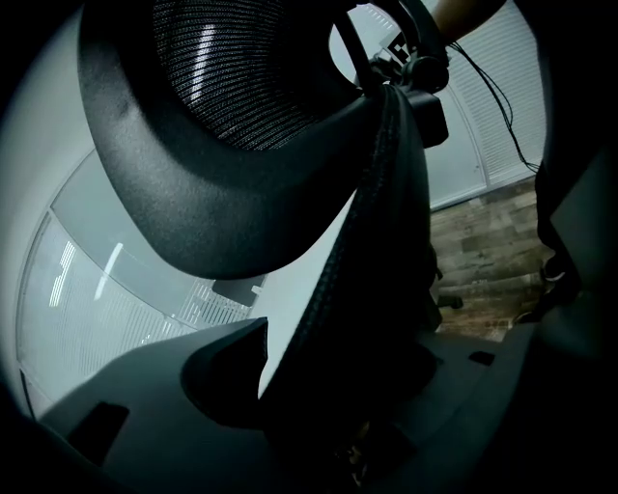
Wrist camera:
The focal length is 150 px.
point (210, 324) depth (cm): 67
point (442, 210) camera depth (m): 0.90
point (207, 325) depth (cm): 66
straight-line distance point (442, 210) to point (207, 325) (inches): 71
